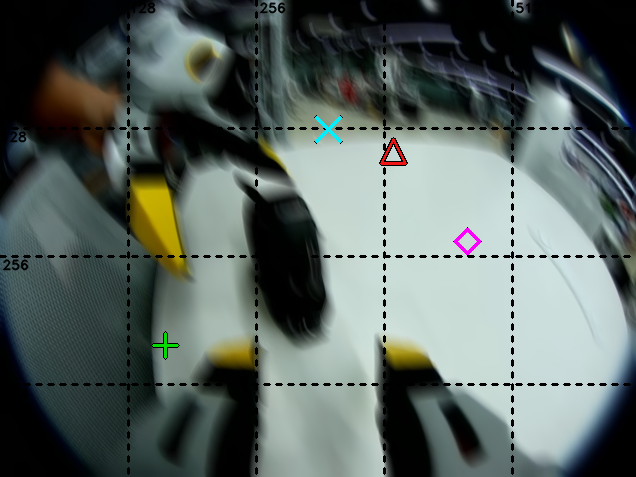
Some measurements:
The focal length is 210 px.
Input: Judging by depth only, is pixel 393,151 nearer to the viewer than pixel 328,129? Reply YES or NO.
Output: YES.
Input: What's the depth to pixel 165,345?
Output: 14 centimetres.
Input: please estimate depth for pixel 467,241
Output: 23 centimetres.
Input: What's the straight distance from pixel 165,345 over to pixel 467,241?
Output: 36 centimetres.
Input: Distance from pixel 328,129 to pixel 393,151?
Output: 289 centimetres.
